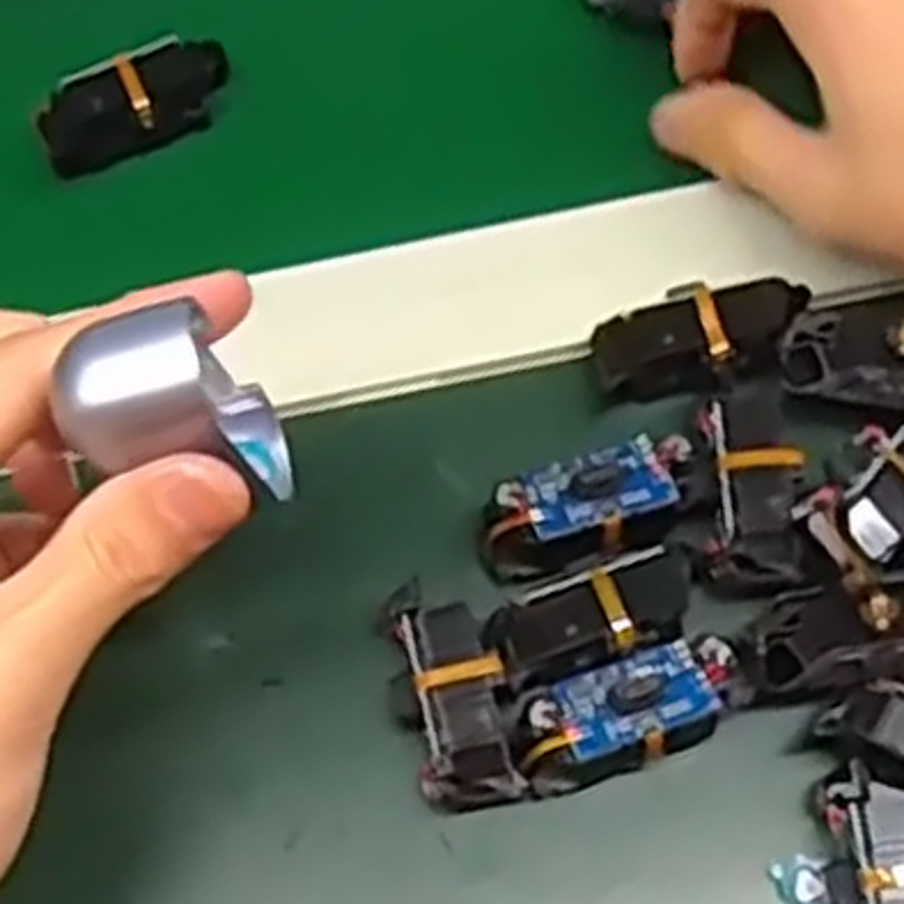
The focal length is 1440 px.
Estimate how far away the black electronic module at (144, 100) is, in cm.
39.4
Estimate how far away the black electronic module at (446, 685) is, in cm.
33.2
